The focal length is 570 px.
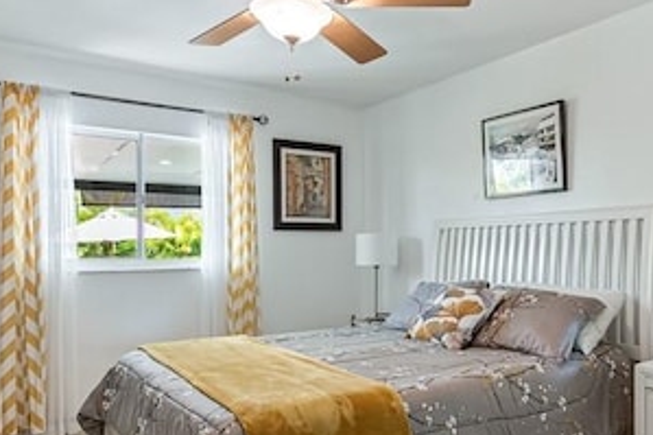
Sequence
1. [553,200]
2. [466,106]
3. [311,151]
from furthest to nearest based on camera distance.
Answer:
[311,151] > [466,106] > [553,200]

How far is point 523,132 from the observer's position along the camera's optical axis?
12.3ft

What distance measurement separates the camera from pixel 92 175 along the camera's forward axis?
173 inches

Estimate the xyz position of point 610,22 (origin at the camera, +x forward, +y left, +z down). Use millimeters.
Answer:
(3192, -1653, -1119)

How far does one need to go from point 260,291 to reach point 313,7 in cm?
299

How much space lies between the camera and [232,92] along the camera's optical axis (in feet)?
15.6

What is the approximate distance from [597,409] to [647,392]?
249 mm

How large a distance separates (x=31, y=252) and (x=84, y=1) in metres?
1.65

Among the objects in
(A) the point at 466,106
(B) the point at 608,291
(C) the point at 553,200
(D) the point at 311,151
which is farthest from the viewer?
(D) the point at 311,151

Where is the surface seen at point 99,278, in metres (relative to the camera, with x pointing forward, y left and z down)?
(4.30, 1.57, 0.45)

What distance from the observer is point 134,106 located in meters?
4.45

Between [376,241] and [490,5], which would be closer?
[490,5]

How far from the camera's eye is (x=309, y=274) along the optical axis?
5060 millimetres

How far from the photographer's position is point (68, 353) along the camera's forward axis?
4034mm

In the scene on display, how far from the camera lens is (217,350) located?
9.16ft

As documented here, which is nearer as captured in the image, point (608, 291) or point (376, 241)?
point (608, 291)

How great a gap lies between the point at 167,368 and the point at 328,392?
0.89 meters

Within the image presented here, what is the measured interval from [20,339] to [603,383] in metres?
3.50

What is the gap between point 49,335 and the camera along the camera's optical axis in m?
3.99

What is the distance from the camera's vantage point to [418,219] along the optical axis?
15.7 feet

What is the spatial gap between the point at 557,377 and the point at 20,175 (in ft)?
11.4

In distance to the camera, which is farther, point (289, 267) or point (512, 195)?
point (289, 267)

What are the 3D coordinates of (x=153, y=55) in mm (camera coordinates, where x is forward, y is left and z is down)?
(4092, 1112, -1066)
